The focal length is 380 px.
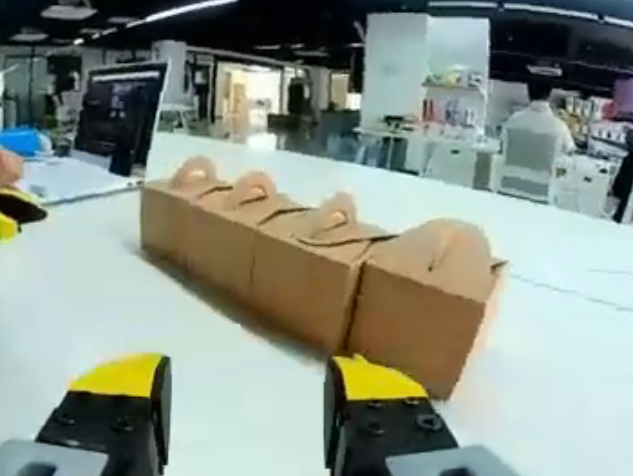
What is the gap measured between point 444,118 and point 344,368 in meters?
3.977

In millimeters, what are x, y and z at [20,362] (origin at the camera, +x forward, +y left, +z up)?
(208, 207, -102)

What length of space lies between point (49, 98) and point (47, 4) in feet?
4.637

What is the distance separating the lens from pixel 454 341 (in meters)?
0.247

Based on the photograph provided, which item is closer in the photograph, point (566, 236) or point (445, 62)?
point (566, 236)

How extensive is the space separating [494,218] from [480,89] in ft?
10.793

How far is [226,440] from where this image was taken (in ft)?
0.670

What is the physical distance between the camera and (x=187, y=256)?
1.281 feet

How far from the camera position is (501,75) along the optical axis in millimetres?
4720

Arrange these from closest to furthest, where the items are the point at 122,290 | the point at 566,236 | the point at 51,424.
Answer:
the point at 51,424
the point at 122,290
the point at 566,236

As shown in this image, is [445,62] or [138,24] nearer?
[445,62]

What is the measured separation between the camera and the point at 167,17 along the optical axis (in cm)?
430.2

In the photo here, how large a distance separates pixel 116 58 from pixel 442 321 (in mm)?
5730

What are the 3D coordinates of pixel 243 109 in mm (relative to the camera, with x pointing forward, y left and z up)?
(4807, 951, 1703)

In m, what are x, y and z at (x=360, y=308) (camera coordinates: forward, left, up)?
(0.284, -0.034, -0.053)

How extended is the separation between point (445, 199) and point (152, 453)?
2.949ft

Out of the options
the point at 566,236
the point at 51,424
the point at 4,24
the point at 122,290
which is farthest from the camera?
the point at 4,24

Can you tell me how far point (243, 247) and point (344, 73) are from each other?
5246 millimetres

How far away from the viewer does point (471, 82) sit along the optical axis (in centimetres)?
346.4

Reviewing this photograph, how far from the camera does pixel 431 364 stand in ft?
0.857

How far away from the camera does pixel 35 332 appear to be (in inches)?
9.62

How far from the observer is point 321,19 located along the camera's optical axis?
15.341 feet

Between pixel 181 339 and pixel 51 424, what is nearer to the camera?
pixel 51 424
